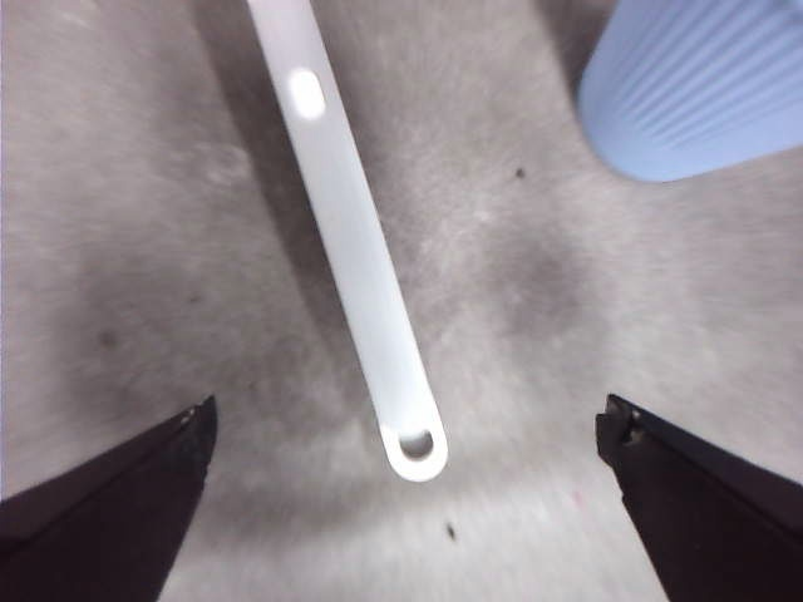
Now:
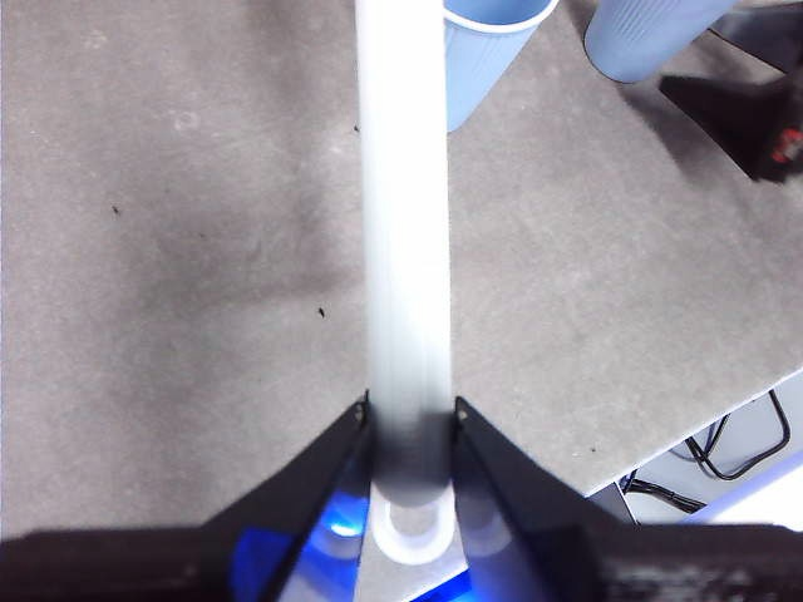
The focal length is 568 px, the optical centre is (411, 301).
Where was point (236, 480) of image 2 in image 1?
out of view
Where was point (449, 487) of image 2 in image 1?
moved
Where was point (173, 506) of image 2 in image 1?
out of view
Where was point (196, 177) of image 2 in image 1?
[241, 272]
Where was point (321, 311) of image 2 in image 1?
[451, 530]
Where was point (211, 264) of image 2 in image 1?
[265, 439]
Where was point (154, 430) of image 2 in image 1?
out of view
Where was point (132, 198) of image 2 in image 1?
[132, 315]
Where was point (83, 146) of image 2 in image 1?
[49, 214]
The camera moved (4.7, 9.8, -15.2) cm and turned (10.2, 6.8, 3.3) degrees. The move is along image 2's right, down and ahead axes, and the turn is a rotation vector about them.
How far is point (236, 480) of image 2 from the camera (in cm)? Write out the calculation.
In image 1: out of view, so can't triangulate
Estimated depth ≈ 28.7 cm
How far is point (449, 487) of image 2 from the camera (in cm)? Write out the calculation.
In image 1: it moved, so can't triangulate
Estimated depth ≈ 12.2 cm
